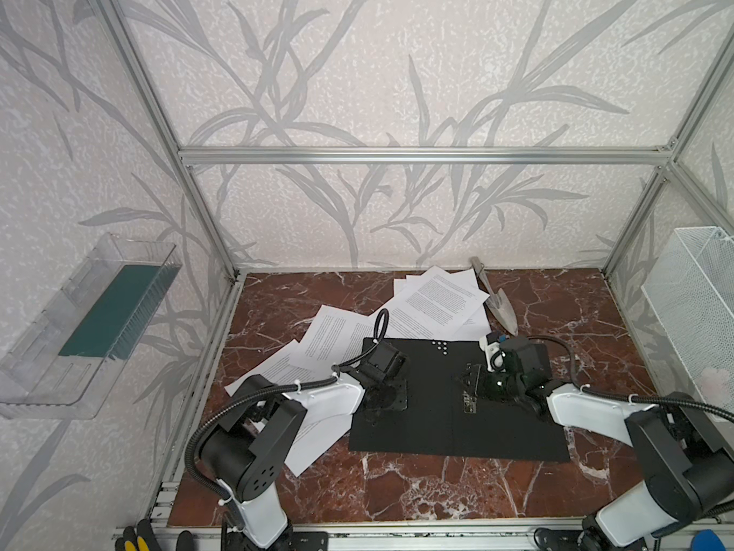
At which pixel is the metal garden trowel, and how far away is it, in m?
(497, 299), 1.161 m
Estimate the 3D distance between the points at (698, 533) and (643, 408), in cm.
50.4
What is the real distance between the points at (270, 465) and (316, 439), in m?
0.431
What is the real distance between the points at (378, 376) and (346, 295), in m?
0.481
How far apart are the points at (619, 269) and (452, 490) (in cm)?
86.3
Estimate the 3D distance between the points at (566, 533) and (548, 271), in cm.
73.5
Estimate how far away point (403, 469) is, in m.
0.861
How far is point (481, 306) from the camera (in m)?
1.137
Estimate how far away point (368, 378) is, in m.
0.728
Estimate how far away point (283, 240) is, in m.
1.191
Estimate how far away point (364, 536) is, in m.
0.785
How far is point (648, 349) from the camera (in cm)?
110.5
